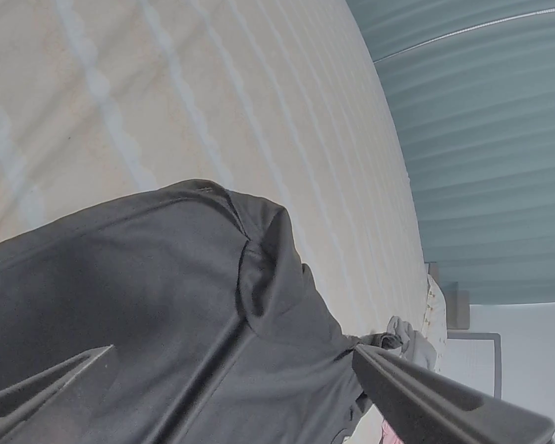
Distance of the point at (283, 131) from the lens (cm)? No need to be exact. 32 cm
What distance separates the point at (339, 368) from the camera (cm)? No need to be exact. 36 cm
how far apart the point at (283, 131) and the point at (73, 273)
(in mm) 280 mm
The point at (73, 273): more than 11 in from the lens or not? No
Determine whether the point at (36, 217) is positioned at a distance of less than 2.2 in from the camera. No
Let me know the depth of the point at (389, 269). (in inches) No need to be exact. 26 in
